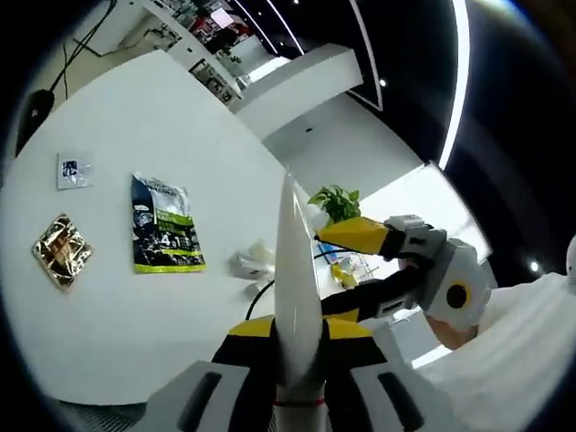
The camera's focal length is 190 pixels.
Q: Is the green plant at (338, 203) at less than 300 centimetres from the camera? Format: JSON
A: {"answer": true}
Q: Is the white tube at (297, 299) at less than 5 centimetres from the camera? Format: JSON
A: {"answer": false}
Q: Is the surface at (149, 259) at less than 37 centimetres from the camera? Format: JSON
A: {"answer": true}
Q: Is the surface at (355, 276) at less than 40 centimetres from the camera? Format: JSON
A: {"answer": false}
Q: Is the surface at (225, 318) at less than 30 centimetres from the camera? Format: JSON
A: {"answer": true}
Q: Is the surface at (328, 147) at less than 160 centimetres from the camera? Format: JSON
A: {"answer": false}
